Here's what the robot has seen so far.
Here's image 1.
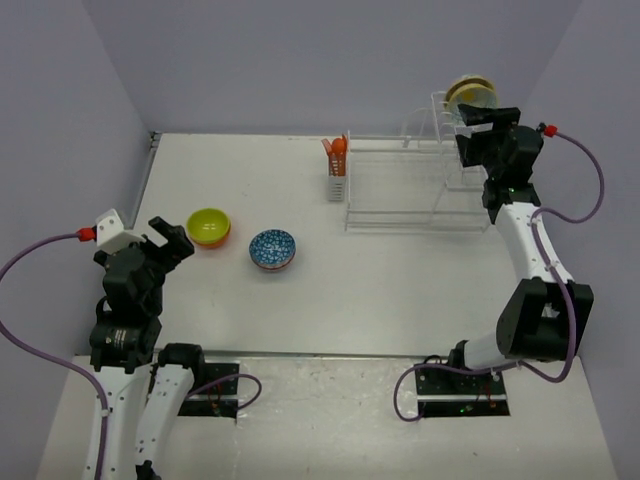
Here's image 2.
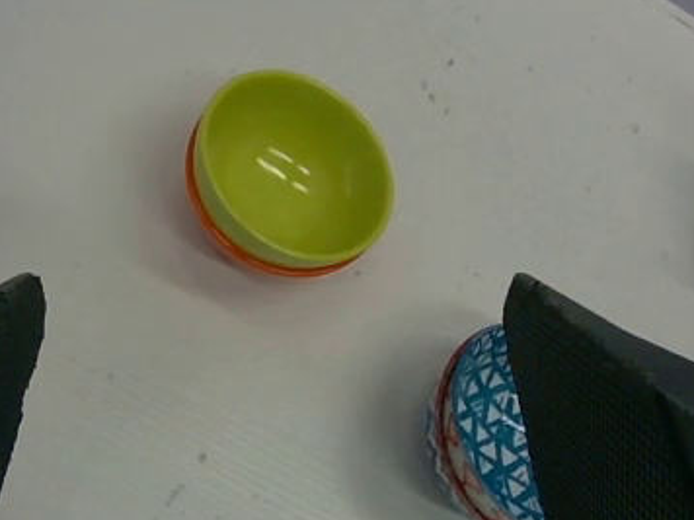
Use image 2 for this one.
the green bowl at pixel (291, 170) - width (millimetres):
110
